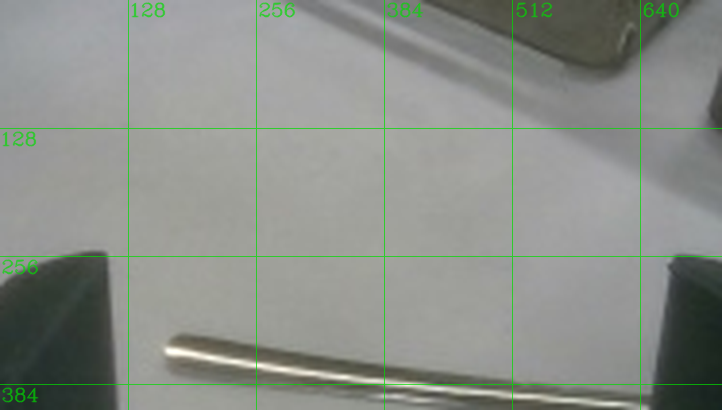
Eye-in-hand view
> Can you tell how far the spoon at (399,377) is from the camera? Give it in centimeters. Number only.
18.6
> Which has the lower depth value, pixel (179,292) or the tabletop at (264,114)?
pixel (179,292)
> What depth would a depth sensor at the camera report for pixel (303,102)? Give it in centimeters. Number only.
25.5
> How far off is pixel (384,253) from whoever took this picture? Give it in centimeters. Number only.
21.2
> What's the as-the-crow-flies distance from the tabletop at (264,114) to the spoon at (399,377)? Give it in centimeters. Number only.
10.0
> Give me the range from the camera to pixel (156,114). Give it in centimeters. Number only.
25.6
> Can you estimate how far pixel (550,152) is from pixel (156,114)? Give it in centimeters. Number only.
11.7
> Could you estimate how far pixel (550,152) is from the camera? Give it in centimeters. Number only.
23.3
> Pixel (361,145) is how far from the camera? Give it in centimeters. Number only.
24.0
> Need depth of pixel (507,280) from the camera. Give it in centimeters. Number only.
20.4
